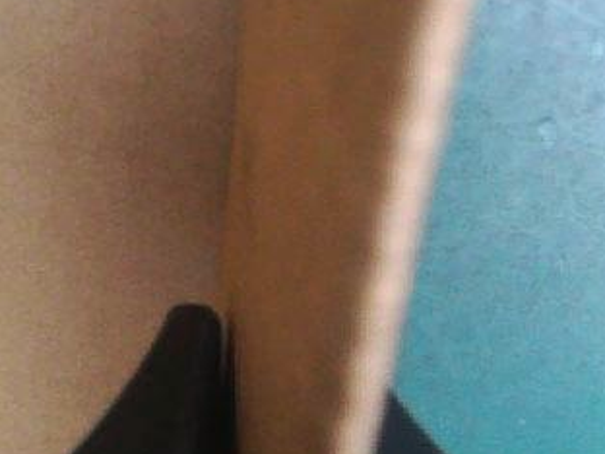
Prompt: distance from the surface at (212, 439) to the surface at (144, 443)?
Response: About 0.013 meters apart.

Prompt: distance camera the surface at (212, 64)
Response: The surface at (212, 64) sits about 0.156 meters away.

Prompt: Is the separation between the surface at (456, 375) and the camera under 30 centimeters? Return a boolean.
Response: true

